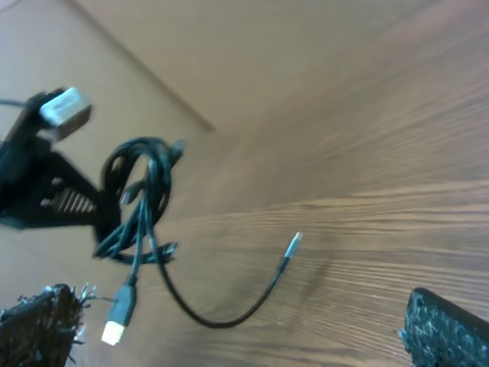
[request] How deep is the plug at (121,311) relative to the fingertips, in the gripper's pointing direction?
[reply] 10.4 cm.
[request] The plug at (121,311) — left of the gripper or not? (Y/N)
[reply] Y.
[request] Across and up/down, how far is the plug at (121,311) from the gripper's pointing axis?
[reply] Left by 9.0 cm / down by 11.2 cm.
